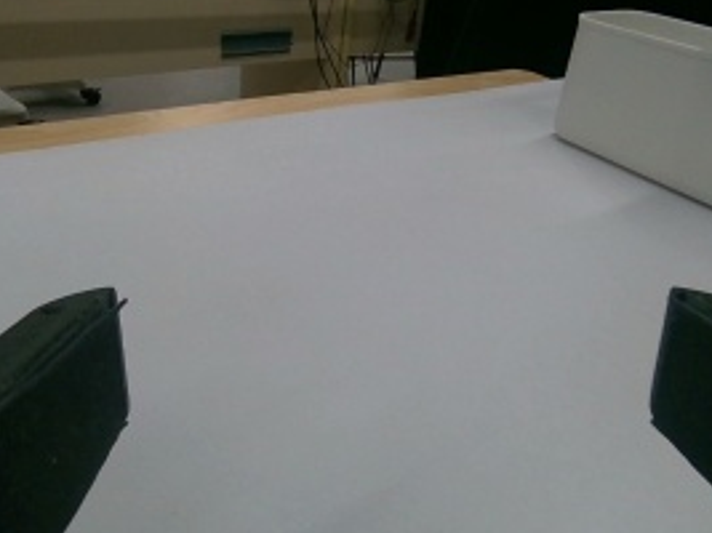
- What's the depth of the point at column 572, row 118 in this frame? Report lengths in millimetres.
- 470 mm
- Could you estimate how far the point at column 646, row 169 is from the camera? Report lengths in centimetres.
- 43.5 cm
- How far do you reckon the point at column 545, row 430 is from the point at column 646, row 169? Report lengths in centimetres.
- 28.7 cm
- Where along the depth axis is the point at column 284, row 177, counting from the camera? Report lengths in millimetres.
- 374 mm
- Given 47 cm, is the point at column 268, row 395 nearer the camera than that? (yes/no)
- Yes
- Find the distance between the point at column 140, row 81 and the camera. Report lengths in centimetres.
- 225.2 cm
